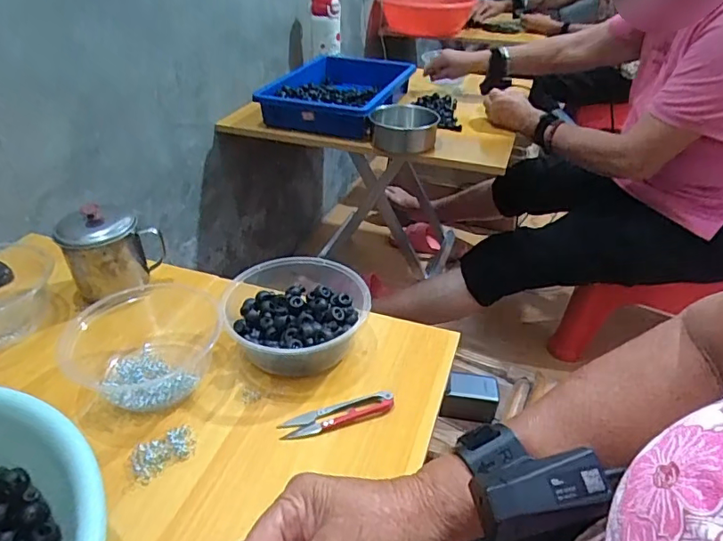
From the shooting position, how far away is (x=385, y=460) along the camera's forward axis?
426 mm

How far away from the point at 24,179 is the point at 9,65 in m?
0.14

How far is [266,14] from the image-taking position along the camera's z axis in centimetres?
108.6

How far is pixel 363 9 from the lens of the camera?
4.979 ft

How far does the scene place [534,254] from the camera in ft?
3.37

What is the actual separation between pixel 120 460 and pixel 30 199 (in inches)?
17.45

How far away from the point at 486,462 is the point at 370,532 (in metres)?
0.08

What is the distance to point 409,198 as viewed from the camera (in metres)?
1.61

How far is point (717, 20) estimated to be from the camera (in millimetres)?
756

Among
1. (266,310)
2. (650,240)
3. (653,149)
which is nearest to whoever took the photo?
(266,310)

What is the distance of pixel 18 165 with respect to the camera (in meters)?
0.67

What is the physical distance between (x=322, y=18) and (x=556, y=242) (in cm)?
71.2

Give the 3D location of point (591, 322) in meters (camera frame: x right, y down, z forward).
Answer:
(0.531, 0.120, 1.181)

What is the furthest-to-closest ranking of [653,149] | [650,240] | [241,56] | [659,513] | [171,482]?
[241,56] → [650,240] → [653,149] → [171,482] → [659,513]

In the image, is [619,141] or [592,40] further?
[592,40]

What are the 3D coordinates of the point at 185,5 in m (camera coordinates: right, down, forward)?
(-0.302, -0.455, 0.879)

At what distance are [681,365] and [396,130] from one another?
67.8 cm

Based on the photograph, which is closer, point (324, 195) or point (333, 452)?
point (333, 452)

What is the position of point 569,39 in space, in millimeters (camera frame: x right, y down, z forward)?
(449, -499, 1105)

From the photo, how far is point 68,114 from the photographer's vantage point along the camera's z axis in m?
0.72

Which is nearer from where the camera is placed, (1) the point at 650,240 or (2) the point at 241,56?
(1) the point at 650,240

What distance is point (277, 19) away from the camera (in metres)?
1.13

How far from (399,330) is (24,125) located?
0.56 m
